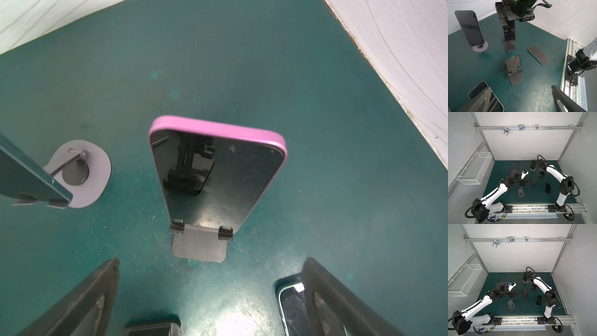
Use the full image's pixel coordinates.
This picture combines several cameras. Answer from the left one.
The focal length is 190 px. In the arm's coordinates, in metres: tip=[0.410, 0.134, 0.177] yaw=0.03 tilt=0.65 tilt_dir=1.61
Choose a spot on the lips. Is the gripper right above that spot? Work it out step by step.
Lips: at (224, 232)
Where the gripper would land: (209, 232)
Offset right in the picture: about 0.016 m
Offset up in the picture: about 0.000 m
Picture right, in the arm's axes = (cos(yaw), sin(yaw)) = (cos(0.03), sin(0.03)) = (1.000, 0.030)
Picture up, in the arm's axes = (-sin(yaw), cos(yaw)) = (-0.030, 1.000)
Move = offset right * picture right + offset up * picture up = 0.016 * (1.000, 0.030) + 0.000 * (-0.030, 1.000) = (0.016, 0.000) m
Goal = tip + move = (0.410, 0.134) + (0.016, 0.000) = (0.426, 0.134) m
Length of the move = sqrt(0.016^2 + 0.000^2) = 0.016 m
Lined up (within 0.02 m)? 0.016 < 0.02, so yes
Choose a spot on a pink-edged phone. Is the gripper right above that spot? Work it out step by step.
Pink-edged phone: at (218, 174)
Where the gripper would land: (209, 232)
Offset right in the picture: about 0.005 m
Offset up in the picture: about 0.046 m
Picture right, in the arm's axes = (cos(yaw), sin(yaw)) = (cos(0.03), sin(0.03)) = (1.000, 0.030)
Picture up, in the arm's axes = (-sin(yaw), cos(yaw)) = (-0.030, 1.000)
Move = offset right * picture right + offset up * picture up = 0.005 * (1.000, 0.030) + 0.046 * (-0.030, 1.000) = (0.004, 0.046) m
Goal = tip + move = (0.410, 0.134) + (0.004, 0.046) = (0.414, 0.180) m
Length of the move = sqrt(0.004^2 + 0.046^2) = 0.046 m
Lined up (within 0.02 m)? 0.046 >= 0.02, so no
